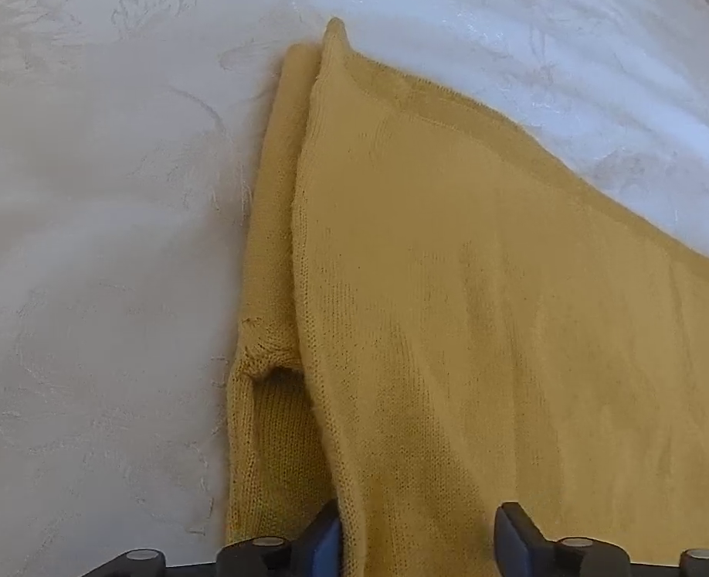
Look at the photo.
In the depth comparison of the spot at pixel (x=238, y=223) and the spot at pixel (x=226, y=475), the closer one is the spot at pixel (x=226, y=475).
The 3D distance between the spot at pixel (x=268, y=235) and the spot at pixel (x=238, y=223) comes to 1.8 centimeters.
Looking at the spot at pixel (x=610, y=404) and the spot at pixel (x=629, y=18), the camera sits closer to the spot at pixel (x=610, y=404).
The spot at pixel (x=268, y=235) is at a depth of 17.6 centimeters.
The estimated depth of the spot at pixel (x=442, y=307) from the camera is 19.6 centimeters.
The spot at pixel (x=227, y=133) has a depth from the camera of 20.8 centimeters.
